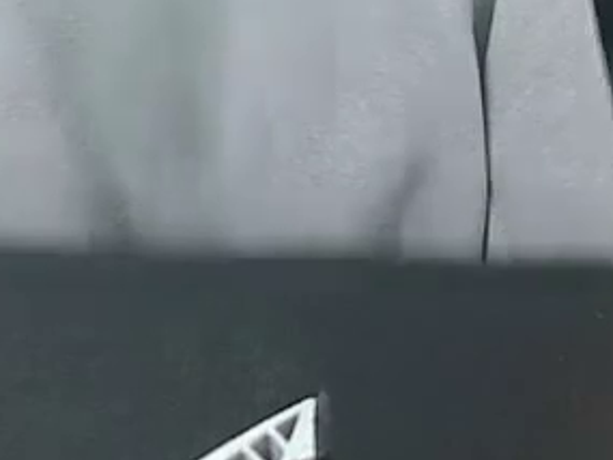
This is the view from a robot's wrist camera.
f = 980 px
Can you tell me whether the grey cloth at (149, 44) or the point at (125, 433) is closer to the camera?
The point at (125, 433).
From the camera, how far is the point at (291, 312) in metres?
0.520 meters.
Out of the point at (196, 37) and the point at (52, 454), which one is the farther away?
The point at (196, 37).
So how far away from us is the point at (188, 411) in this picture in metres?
0.455 meters.
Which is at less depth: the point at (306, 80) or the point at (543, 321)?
The point at (543, 321).
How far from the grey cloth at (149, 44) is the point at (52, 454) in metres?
0.343 meters.
